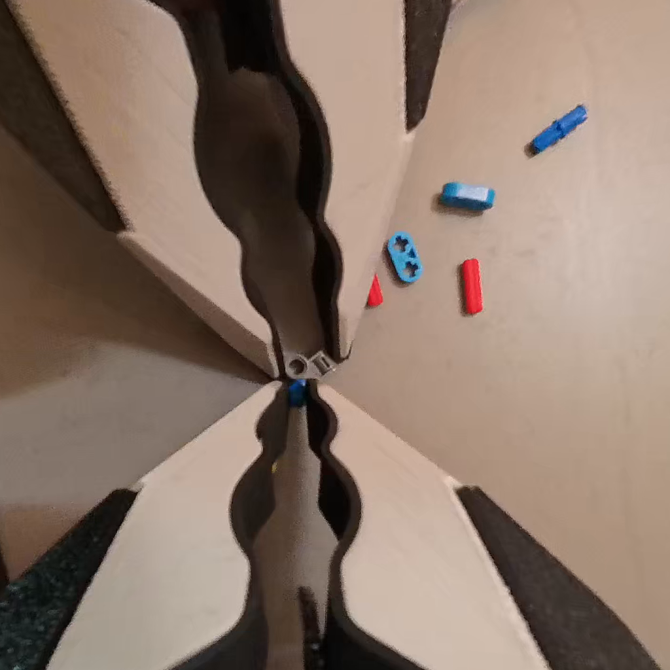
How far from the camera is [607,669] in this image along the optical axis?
0.060 meters

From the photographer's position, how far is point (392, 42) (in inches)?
4.58

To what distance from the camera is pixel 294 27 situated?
10.9 centimetres

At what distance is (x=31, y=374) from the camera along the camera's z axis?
165 millimetres

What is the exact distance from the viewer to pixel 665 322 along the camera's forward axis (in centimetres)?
17.3

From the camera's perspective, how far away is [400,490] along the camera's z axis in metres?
0.092

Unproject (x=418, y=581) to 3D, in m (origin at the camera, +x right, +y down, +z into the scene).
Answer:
(0.012, 0.037, 0.072)

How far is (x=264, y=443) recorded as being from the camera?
0.110 m

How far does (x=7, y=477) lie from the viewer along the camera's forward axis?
160 millimetres

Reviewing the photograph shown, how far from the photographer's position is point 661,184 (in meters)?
0.178
